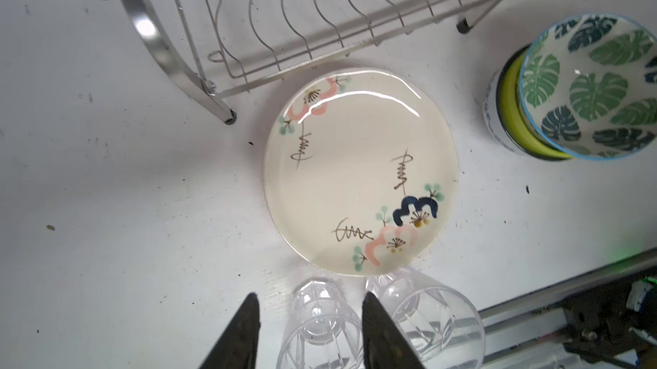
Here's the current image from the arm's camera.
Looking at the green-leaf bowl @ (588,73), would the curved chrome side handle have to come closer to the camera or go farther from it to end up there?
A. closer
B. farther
B
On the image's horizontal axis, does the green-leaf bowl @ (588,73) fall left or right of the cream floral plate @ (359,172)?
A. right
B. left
A
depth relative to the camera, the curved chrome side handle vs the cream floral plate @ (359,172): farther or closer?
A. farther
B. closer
B
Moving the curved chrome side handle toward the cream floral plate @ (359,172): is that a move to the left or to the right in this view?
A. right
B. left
A
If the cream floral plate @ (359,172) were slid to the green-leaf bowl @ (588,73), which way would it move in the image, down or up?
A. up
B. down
A
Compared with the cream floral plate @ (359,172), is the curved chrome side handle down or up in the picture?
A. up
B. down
A
